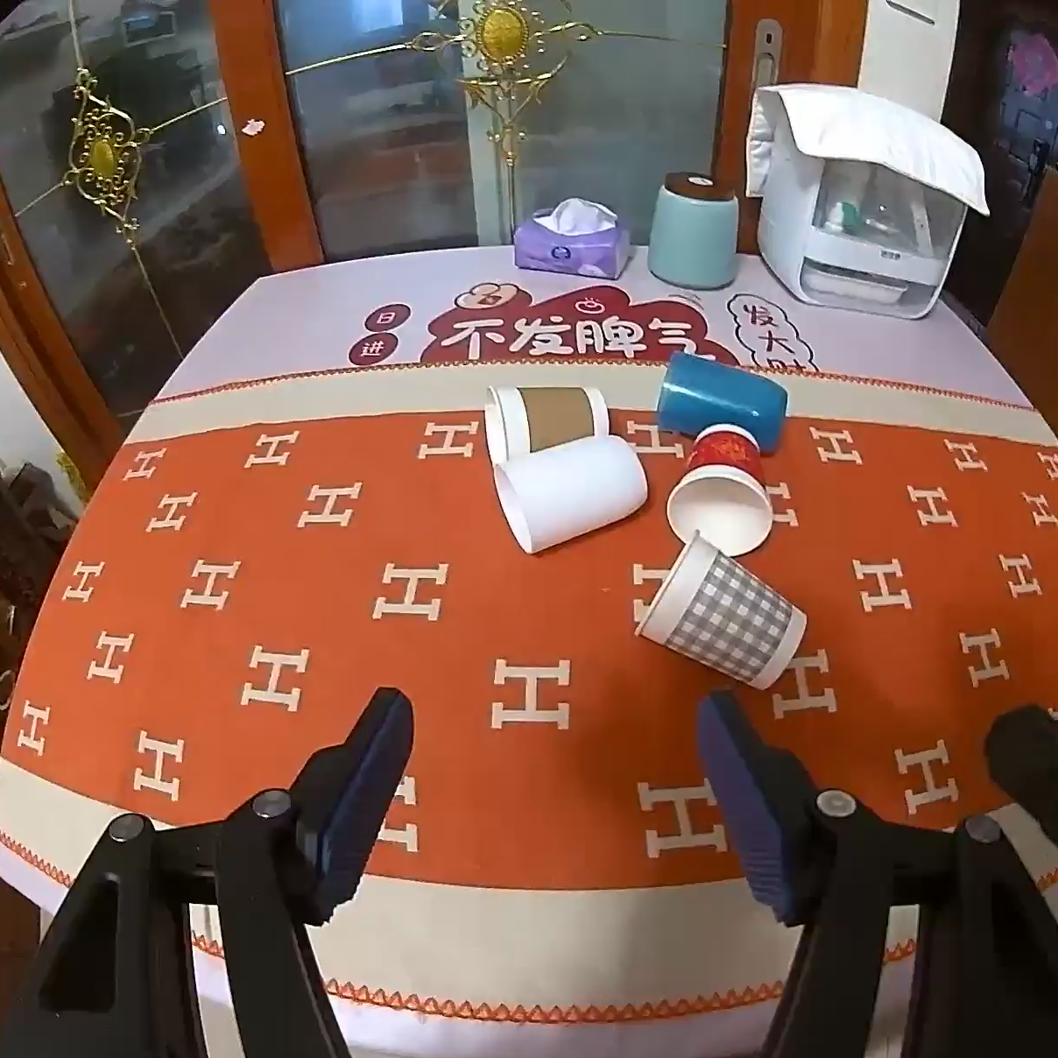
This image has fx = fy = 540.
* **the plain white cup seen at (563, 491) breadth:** 2.5 inches
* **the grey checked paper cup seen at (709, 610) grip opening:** 2.3 inches
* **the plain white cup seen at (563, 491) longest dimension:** 4.1 inches
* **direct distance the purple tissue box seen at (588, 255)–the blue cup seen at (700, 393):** 12.8 inches
